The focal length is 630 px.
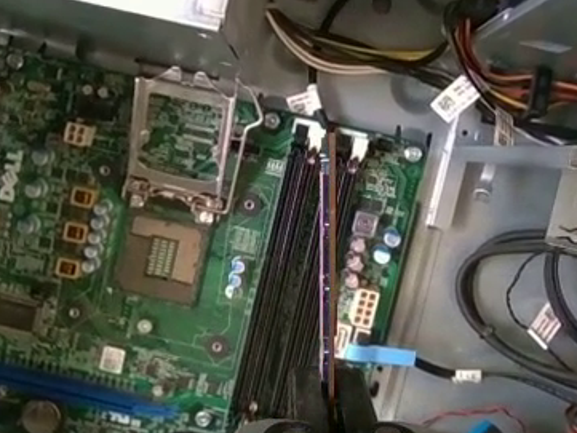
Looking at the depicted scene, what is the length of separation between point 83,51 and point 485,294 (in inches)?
9.52

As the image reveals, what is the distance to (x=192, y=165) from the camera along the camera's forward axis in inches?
12.27

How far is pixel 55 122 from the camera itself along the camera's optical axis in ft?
1.026

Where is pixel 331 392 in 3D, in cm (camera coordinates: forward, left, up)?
(15.0, -1.0, -4.1)

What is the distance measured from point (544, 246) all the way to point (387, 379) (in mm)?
106

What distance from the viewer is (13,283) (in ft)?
1.055

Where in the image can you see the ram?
[330, 266]

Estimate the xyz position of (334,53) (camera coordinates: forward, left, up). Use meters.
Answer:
(0.311, -0.023, 0.081)

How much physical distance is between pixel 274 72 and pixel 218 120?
3.9cm

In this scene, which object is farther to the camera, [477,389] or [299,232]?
[477,389]

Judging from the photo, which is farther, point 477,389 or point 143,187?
point 477,389

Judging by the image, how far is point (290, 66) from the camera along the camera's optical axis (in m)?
0.317

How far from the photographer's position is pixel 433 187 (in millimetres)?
320

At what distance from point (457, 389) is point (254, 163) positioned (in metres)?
0.161

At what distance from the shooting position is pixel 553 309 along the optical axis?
1.013 feet

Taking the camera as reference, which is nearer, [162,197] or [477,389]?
[162,197]

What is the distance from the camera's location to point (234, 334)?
32.5cm

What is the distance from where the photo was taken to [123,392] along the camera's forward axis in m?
0.327
